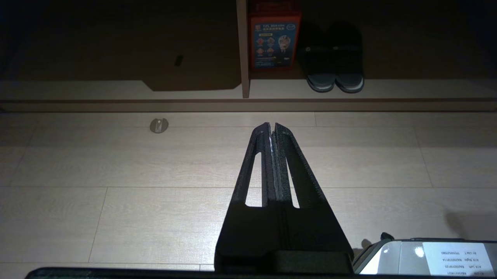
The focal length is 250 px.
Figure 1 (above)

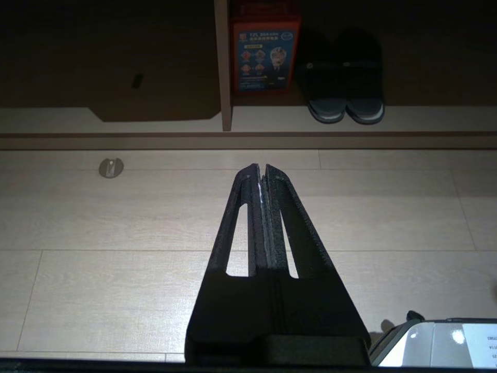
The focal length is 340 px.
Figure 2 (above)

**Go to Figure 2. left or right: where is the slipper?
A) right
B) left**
A

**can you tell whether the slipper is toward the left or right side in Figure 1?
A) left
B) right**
B

